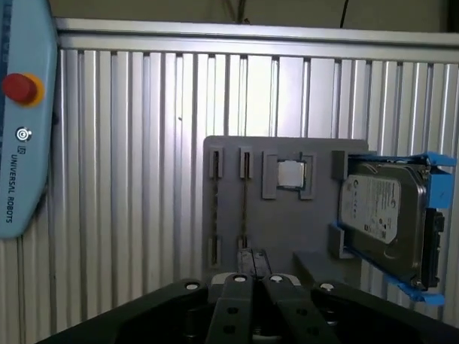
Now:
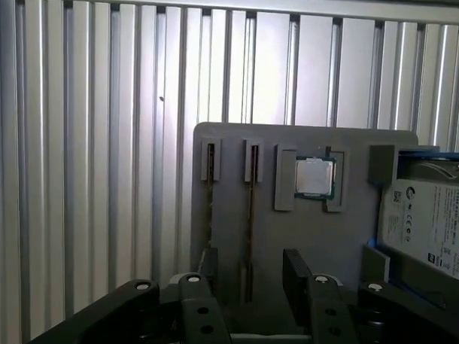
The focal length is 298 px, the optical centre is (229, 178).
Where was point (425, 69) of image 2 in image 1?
[373, 93]
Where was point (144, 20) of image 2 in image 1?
[167, 63]
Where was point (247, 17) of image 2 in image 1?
[241, 59]
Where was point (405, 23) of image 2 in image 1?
[357, 61]
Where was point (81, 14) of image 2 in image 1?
[123, 61]
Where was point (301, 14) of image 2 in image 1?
[280, 56]
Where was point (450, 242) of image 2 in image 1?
[374, 216]
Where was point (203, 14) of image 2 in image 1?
[209, 58]
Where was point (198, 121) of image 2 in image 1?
[206, 134]
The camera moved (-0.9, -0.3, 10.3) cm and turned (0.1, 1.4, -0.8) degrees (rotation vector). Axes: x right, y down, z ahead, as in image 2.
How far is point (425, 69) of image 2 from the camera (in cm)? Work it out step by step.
Match in image 1: (373, 93)
Lens distortion: small
Corrected for the turn = (373, 93) rotated by (-0.1, -1.4, 0.8) degrees = (365, 96)
Parallax in x = 365 - 425 = -60 px
Pixels from centre = 365 - 229 = 136 px
Depth = (focal length · move right - pixels from centre · move ahead) / parallax = (298 · (-0.9) - 136 · 10.3) / (-60) = (-268.2 - 1400.8) / (-60) = -1669 / (-60) = 27.8 cm
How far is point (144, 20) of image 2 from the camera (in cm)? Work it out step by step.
Match in image 1: (167, 63)
Lens distortion: small
Corrected for the turn = (167, 63) rotated by (-0.1, -1.4, 0.8) degrees = (161, 62)
Parallax in y = 62 - 20 = 42 px
Pixels from centre = 62 - 178 = -116 px
Depth = (focal length · move down - pixels from centre · move ahead) / parallax = (298 · (-0.3) - (-116) · 10.3) / 42 = (-89.4 - (-1194.8)) / 42 = 1105.4 / 42 = 26.3 cm
